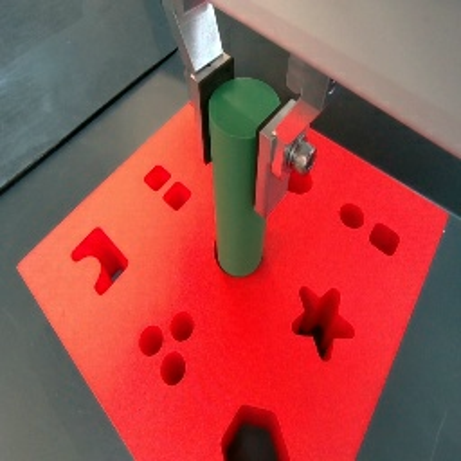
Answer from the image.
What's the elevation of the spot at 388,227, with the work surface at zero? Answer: It's 4.7 cm up.
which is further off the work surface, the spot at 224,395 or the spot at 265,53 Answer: The spot at 224,395 is higher.
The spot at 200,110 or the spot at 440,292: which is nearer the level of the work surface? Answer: It's the spot at 440,292.
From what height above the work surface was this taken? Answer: It's 21.9 cm up.
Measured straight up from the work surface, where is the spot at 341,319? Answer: Its height is 4.7 cm.
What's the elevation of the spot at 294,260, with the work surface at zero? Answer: It's 4.8 cm up.
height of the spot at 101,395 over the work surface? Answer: Its height is 5.0 cm.
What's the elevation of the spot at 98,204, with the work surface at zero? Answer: It's 4.6 cm up.
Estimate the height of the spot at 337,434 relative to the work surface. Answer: It's 5.0 cm up.
